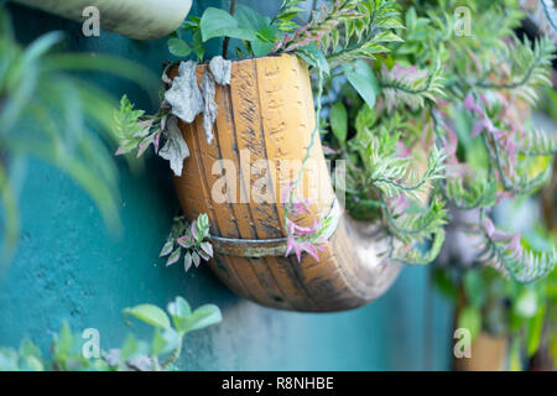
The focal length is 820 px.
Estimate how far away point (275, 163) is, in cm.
102.3
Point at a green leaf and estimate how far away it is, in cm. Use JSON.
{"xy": [223, 26], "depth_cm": 101.8}
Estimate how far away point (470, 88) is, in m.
1.372
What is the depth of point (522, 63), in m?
1.380
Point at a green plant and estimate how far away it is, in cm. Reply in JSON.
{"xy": [188, 241], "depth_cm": 107.3}
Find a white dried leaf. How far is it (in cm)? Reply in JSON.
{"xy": [208, 104], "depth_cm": 101.1}
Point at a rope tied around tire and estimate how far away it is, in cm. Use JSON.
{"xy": [267, 243], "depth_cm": 107.3}
